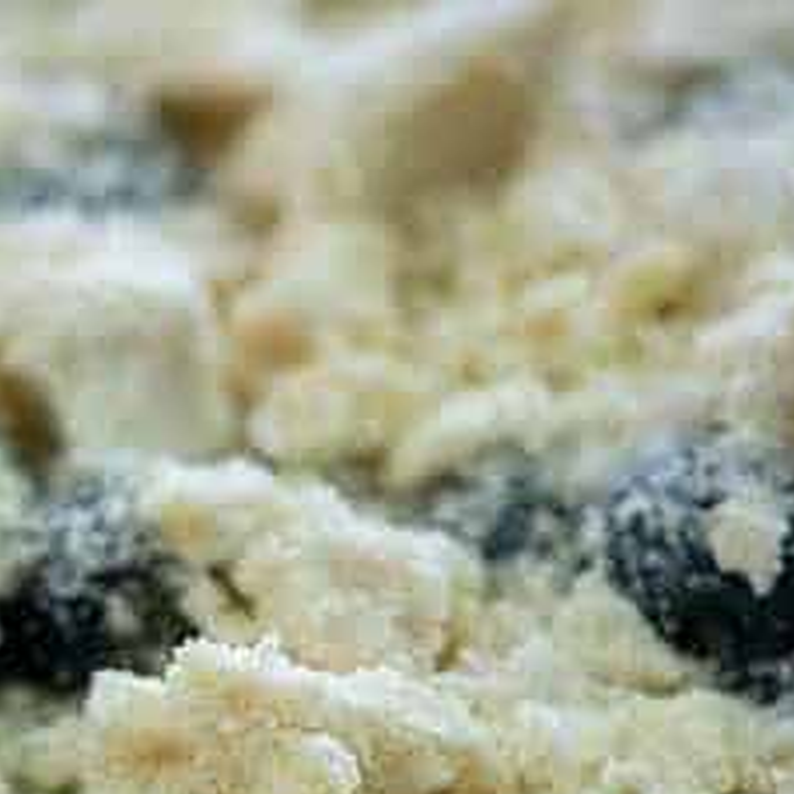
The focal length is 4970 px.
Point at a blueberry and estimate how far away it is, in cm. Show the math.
Position in the image: (697, 578)
Endpoints: (662, 445), (792, 676)
Span in the image = sqrt((792 - 662)^2 + (676 - 445)^2) = 265 px
Physical span: about 1.6 cm
Distance = focal length * physical span / span in the image = 4970 * 1.6 / 265 = 30.0 cm
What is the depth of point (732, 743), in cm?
29.0
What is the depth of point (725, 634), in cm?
29.7
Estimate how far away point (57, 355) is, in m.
0.315
